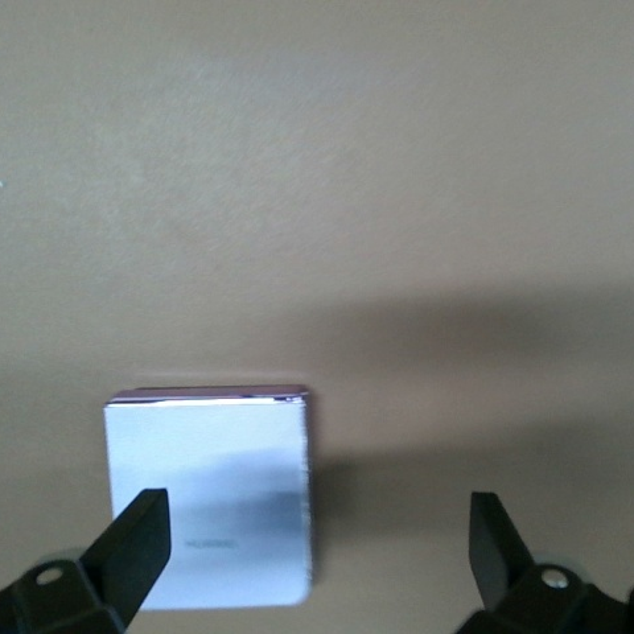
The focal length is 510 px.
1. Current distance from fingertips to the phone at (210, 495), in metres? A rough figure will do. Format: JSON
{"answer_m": 0.05}
